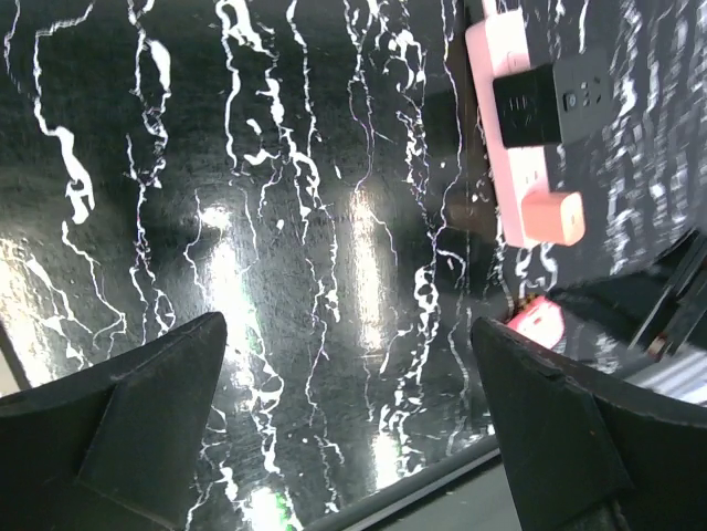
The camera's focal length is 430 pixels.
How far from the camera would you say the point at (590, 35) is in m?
0.441 m
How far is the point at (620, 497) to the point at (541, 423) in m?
0.028 m
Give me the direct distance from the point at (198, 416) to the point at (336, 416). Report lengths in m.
0.252 m
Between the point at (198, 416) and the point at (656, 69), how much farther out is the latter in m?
0.387 m
